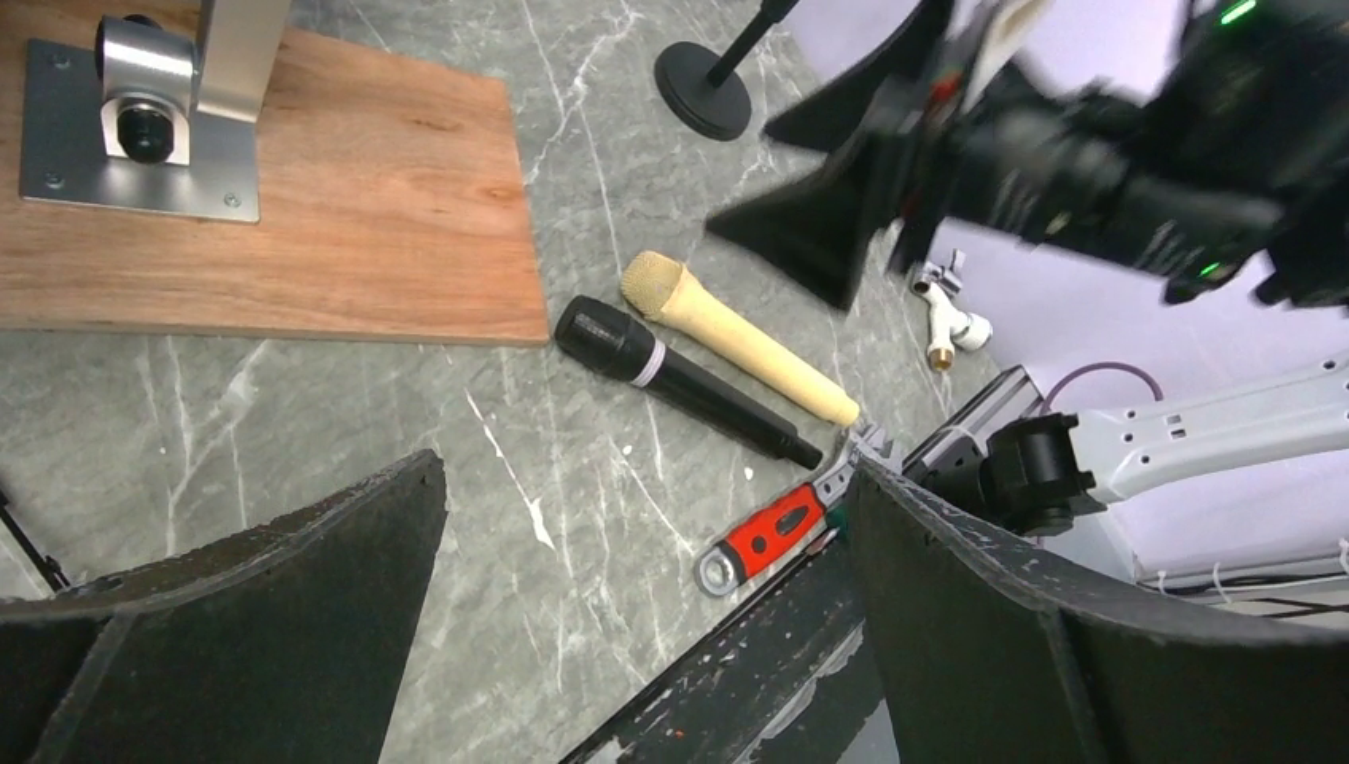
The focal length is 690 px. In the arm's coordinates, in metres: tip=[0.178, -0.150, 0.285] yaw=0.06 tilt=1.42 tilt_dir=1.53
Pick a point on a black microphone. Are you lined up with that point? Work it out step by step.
Black microphone: at (602, 335)
Going straight down, the gripper lands at: (377, 634)
Error right in the picture ≈ 0.095 m
Error up in the picture ≈ 0.194 m
Picture right, in the arm's axes = (cos(yaw), sin(yaw)) = (cos(0.06), sin(0.06)) = (0.998, 0.060)
Picture up, in the arm's axes = (-sin(yaw), cos(yaw)) = (-0.060, 0.998)
Move = error right × picture right + error up × picture up = 0.095 × (0.998, 0.060) + 0.194 × (-0.060, 0.998) = (0.083, 0.199) m
Goal = tip + move = (0.178, -0.150) + (0.083, 0.199) = (0.261, 0.049) m
Distance to move = √(0.083² + 0.199²) = 0.216 m
Lined up (within 0.02 m)? 0.216 ≥ 0.02, so no
